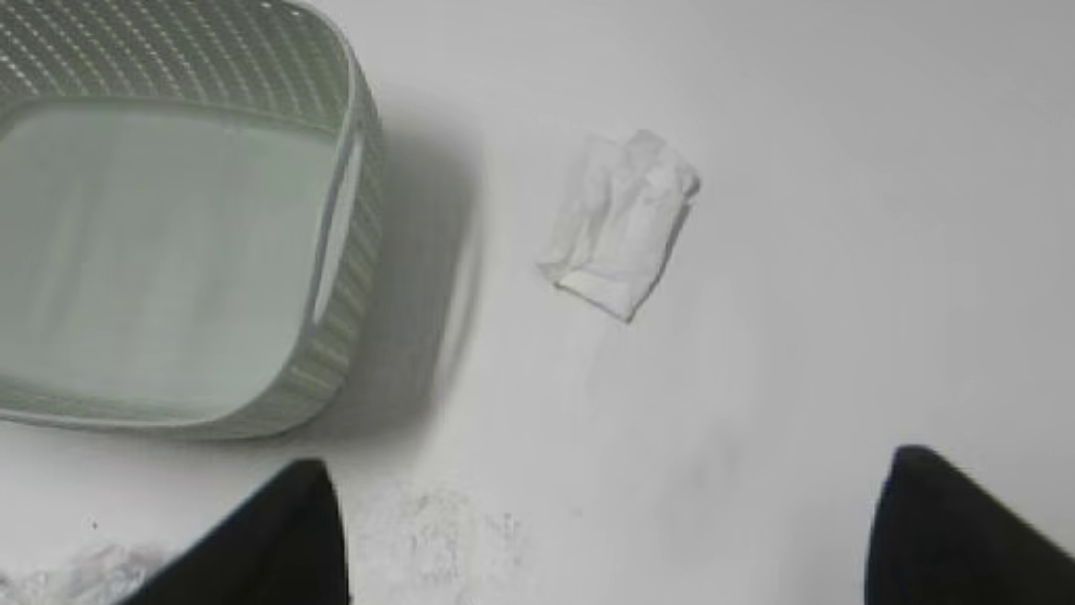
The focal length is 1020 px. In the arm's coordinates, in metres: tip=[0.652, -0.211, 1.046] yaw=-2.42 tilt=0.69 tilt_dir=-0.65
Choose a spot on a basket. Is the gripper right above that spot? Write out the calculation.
Basket: pixel (355, 176)
Spot straight below the gripper: (715, 567)
Offset right in the picture ≈ -0.106 m
Offset up in the picture ≈ 0.121 m
Picture right, in the arm's axes = (cos(yaw), sin(yaw)) = (cos(-2.42), sin(-2.42)) = (-0.751, -0.661)
Picture up, in the arm's axes = (-sin(yaw), cos(yaw)) = (0.661, -0.751)
Move = offset right * picture right + offset up * picture up = -0.106 * (-0.751, -0.661) + 0.121 * (0.661, -0.751) = (0.160, -0.021) m
Target = tip + move = (0.652, -0.211) + (0.160, -0.021) = (0.812, -0.232) m
Distance to move = sqrt(0.160^2 + (-0.021)^2) = 0.161 m
Lined up (within 0.02 m)? 0.161 >= 0.02, so no
